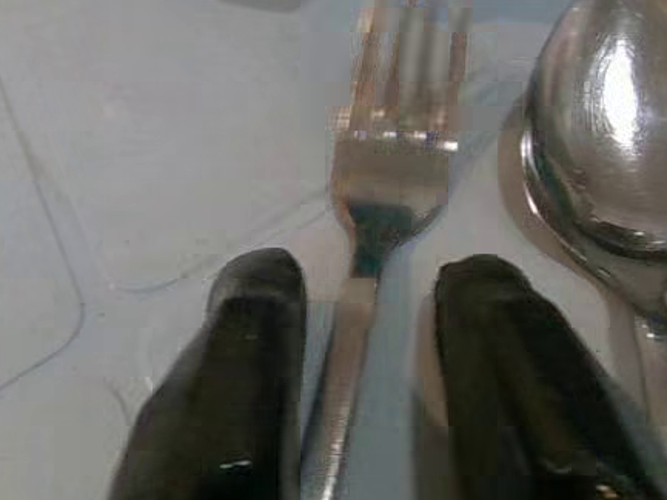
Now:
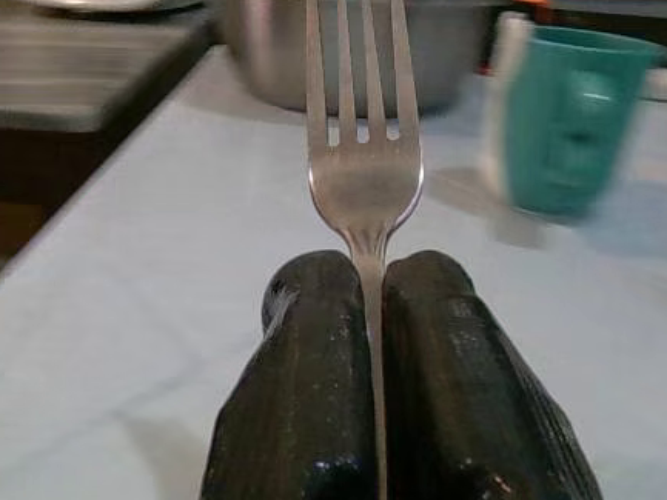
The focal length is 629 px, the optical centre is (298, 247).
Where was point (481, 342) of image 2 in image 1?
on the gripper
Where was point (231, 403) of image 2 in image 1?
on the gripper
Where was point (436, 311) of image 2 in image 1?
on the gripper
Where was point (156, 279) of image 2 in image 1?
out of view
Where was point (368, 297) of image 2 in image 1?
on the gripper
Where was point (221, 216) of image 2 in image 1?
out of view
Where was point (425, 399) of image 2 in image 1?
on the gripper
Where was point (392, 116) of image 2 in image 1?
moved
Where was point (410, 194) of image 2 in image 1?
moved
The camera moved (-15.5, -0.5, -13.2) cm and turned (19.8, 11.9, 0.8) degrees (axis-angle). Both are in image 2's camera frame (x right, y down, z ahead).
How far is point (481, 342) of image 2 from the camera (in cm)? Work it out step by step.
In image 1: it moves with the camera, so can't triangulate
Depth ≈ 7.0 cm
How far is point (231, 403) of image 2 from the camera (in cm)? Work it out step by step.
In image 1: it moves with the camera, so can't triangulate
Depth ≈ 6.8 cm
